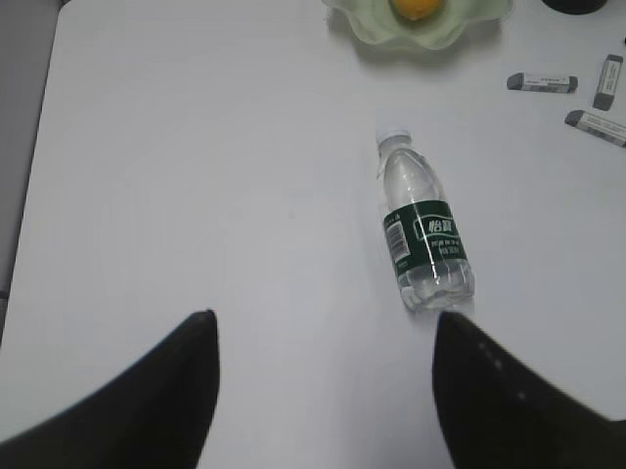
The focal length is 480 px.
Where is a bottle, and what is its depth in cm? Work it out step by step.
Position in the image: (433, 271)
Opposite edges: (384, 228), (449, 210)
Span in pixels = √((449 - 384)² + (228 - 210)²) = 67 px
True span ≈ 5.6 cm
Depth = focal length × true span / span in pixels = 480 × 5.6 / 67 = 40.1 cm
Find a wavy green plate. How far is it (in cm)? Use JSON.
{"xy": [377, 24], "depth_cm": 55.5}
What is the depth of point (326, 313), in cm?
42.4
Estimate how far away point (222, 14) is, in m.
0.591
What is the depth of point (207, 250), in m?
0.460
